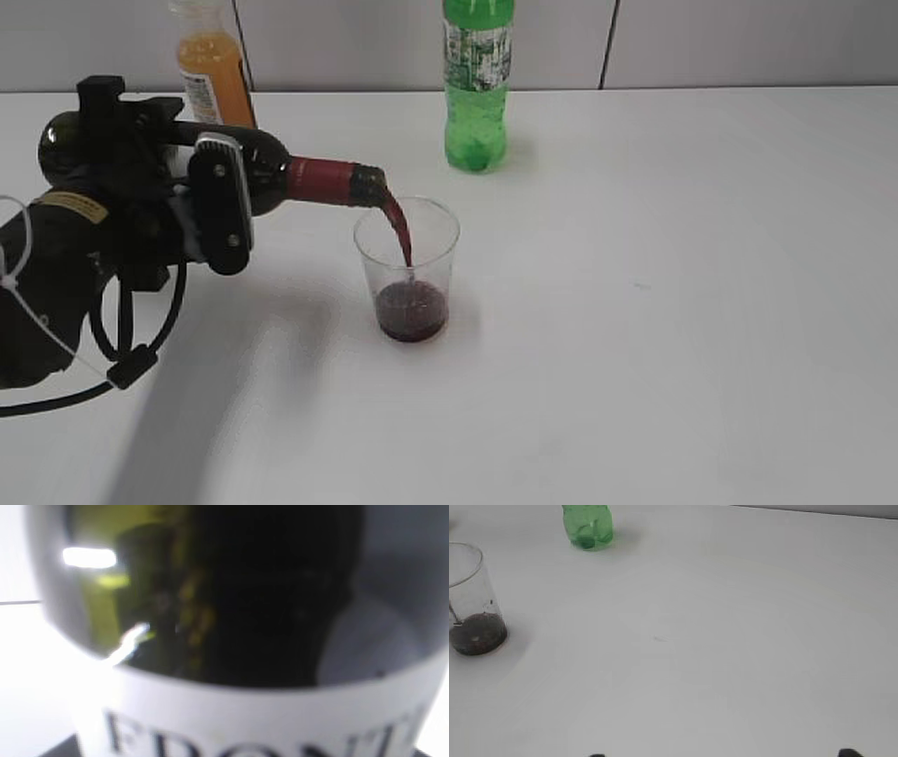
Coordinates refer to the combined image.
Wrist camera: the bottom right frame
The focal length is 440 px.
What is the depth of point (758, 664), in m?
0.444
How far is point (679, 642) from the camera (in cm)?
46.3
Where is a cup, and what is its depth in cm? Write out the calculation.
Position in the image: (468, 599)
Edges: (473, 545), (473, 655)
Size in the image = 655 - 545 = 110 px
Actual size ≈ 10.3 cm
Depth = focal length × actual size / size in the image = 440 × 10.3 / 110 = 41.2 cm
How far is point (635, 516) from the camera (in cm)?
61.7
